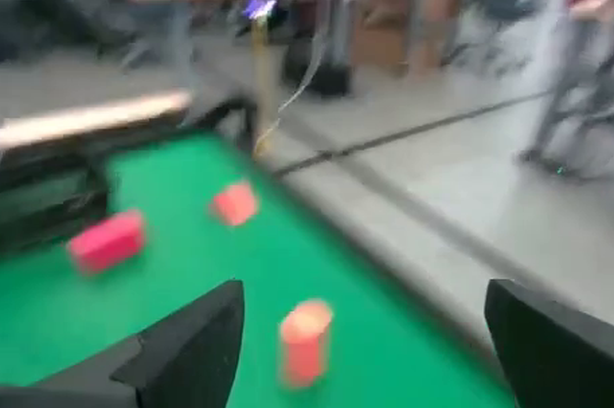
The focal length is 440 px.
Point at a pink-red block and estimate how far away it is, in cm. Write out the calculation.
Pixel: (235, 204)
Edges: (219, 216), (252, 193)
Size in the image = √((252 − 219)² + (216 − 193)²) = 40 px
Real size ≈ 4.9 cm
Distance = focal length × real size / size in the image = 440 × 4.9 / 40 = 53.9 cm
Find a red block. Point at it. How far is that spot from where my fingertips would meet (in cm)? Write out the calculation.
Where the fingertips would meet: pixel (367, 297), depth ≈ 10.9 cm
Red block: pixel (110, 242), depth ≈ 42.6 cm
Forward = object depth − fingertip depth = 42.6 − 10.9 = 31.7 cm
Right of the fingertips ≈ -22.0 cm
Down from the fingertips ≈ 0.0 cm
Total distance = √(forward² + right² + down²) = √(31.7² + (-22.0)² + 0.0²) = 38.6 cm
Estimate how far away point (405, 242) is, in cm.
185.4
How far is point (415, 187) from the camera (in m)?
2.236
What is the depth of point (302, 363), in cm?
32.3
